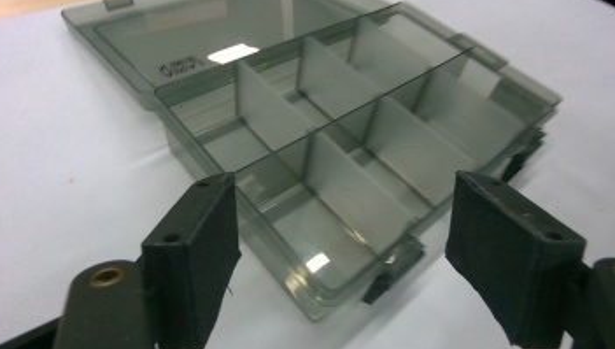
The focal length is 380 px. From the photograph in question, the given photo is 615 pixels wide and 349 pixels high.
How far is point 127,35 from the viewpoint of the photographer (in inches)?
10.67

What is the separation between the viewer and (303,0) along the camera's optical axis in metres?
0.34

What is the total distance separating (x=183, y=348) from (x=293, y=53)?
0.19 meters

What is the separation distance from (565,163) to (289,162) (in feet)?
0.64

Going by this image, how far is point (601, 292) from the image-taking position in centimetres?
5.9

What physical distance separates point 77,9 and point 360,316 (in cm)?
29.3

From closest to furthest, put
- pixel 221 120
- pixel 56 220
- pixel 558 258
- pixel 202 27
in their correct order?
pixel 558 258, pixel 56 220, pixel 221 120, pixel 202 27

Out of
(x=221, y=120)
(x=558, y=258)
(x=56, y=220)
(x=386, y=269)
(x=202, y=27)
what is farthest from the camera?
(x=202, y=27)

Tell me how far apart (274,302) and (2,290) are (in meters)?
0.11

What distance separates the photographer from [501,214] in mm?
77

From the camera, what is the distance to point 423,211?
8.31 inches

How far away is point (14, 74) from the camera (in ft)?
0.77

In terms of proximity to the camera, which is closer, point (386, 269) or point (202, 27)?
point (386, 269)

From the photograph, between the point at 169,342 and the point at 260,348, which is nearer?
the point at 169,342

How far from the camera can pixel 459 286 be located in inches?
7.33

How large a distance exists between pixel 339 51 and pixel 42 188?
0.19m

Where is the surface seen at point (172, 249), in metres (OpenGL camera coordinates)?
(-0.024, -0.013, -0.067)

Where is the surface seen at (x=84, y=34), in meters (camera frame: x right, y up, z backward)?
(-0.155, 0.098, -0.264)

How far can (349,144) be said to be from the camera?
0.22 m

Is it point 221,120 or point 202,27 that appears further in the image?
point 202,27

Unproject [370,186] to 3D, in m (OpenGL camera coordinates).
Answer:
(0.028, -0.005, -0.167)

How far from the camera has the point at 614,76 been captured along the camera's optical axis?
33.6 cm

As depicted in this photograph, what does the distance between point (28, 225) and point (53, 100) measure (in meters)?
0.09
